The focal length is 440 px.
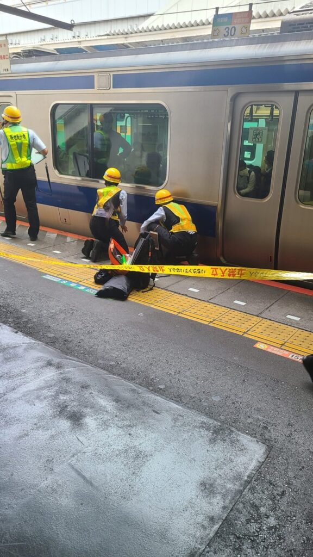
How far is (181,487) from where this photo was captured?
2.36m

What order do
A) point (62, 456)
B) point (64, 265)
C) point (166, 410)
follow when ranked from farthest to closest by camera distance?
point (64, 265)
point (166, 410)
point (62, 456)

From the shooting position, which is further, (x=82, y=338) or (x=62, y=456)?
(x=82, y=338)

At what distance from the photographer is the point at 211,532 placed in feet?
6.91

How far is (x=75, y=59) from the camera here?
6590mm

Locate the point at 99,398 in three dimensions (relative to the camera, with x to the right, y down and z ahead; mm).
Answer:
(-408, 853, 3129)

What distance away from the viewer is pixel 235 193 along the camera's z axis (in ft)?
17.7

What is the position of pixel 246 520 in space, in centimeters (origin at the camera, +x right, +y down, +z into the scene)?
(45, 120, 218)

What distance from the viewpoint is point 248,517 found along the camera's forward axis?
220 cm

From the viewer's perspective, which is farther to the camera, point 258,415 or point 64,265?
point 64,265

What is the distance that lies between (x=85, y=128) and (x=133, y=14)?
7200 mm

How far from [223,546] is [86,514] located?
0.68 meters

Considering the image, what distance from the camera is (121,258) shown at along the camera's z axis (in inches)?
215

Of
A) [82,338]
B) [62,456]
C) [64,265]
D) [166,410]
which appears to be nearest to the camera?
[62,456]

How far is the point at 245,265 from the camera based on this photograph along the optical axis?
5.60 meters

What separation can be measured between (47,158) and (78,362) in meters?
4.86

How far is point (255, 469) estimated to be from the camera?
252cm

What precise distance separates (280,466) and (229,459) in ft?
0.96

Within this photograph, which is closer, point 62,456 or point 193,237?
point 62,456

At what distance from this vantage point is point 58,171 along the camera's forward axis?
7.38 metres

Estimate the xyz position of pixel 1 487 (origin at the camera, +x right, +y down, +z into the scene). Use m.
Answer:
(-0.82, 1.10, 2.32)

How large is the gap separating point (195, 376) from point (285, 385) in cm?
70

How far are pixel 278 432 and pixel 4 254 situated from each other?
4855 millimetres
